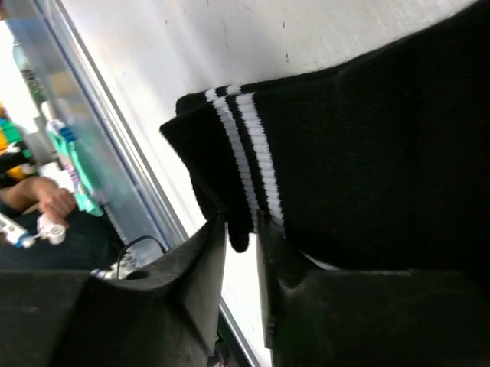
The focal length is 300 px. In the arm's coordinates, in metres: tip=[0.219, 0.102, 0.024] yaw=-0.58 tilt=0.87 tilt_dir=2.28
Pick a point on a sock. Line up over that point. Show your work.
Sock: pixel (363, 160)
Going straight down, the gripper lands at: (243, 217)
Offset right in the image ≈ 0.051 m
Offset up in the image ≈ 0.059 m
Image right, in the arm's axes = (cos(yaw), sin(yaw)) = (cos(-0.58), sin(-0.58)) = (0.836, -0.548)
Image up, in the arm's axes = (-sin(yaw), cos(yaw)) = (0.548, 0.836)
Move = offset right * image right + offset up * image up = 0.051 * (0.836, -0.548) + 0.059 * (0.548, 0.836) = (0.075, 0.021) m
Target = tip + move = (0.219, 0.102) + (0.075, 0.021) = (0.294, 0.123) m
Distance to move = sqrt(0.075^2 + 0.021^2) = 0.078 m
Lined up before the move (within 0.02 m)? 0.078 >= 0.02, so no
